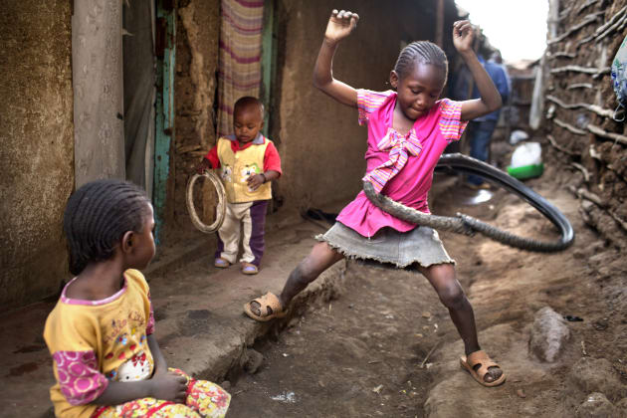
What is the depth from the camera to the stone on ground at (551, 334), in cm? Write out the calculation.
Opposite edges: (549, 306), (549, 363)
Actual size parallel to the image plane ≈ 32.5 cm
Size in the image = 363 - 306 = 57 px
Focal length ≈ 530 px
Distance = focal length × actual size / size in the image = 530 × 32.5 / 57 = 302.2 cm
